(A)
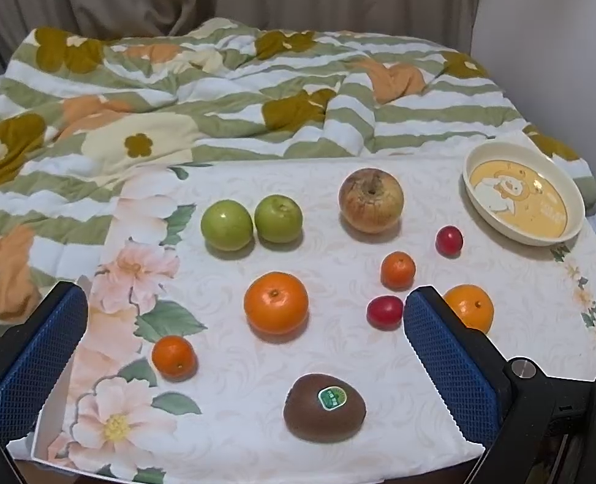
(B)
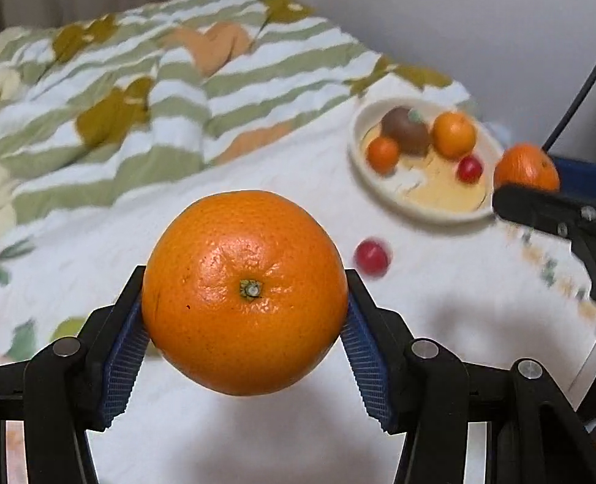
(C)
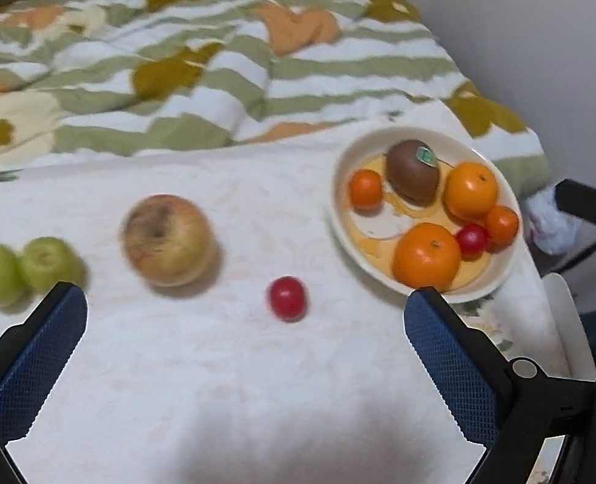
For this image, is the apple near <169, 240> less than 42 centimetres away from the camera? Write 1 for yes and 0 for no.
1
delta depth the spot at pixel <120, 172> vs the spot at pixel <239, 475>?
12.1 centimetres
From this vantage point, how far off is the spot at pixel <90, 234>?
31.5 centimetres
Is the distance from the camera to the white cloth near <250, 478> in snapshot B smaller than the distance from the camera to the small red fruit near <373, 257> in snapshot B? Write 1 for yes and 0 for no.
1
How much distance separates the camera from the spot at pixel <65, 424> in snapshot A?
26.6 centimetres
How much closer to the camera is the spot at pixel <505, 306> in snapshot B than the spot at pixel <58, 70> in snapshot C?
36.9 centimetres
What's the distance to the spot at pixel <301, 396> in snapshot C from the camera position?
26.9 centimetres
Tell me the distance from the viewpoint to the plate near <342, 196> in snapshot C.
34.9 centimetres
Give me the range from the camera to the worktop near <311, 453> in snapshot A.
27.9 centimetres
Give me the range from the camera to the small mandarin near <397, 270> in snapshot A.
37.1 centimetres
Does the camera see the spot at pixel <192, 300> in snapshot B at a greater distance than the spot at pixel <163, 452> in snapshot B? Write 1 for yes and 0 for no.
0
